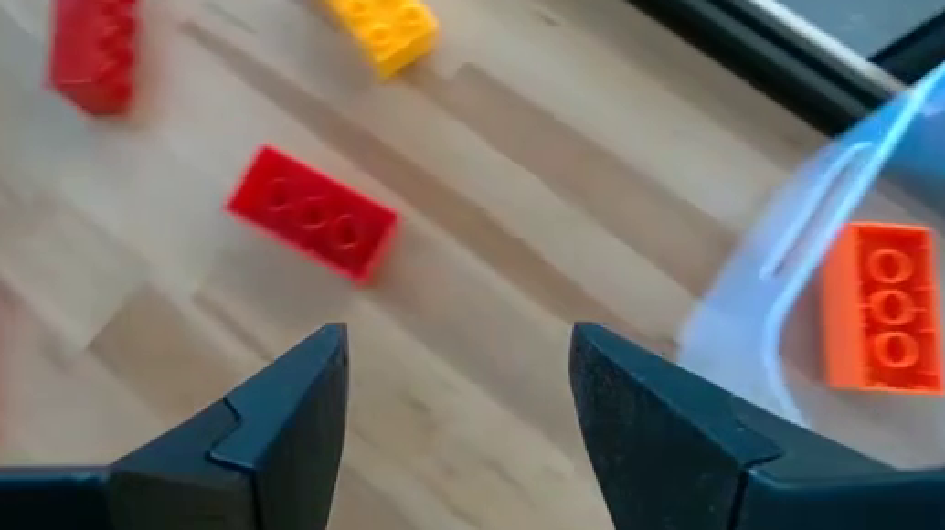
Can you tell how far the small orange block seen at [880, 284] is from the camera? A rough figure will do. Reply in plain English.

Roughly 0.23 metres from the viewpoint.

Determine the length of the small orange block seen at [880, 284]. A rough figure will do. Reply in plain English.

around 0.06 metres

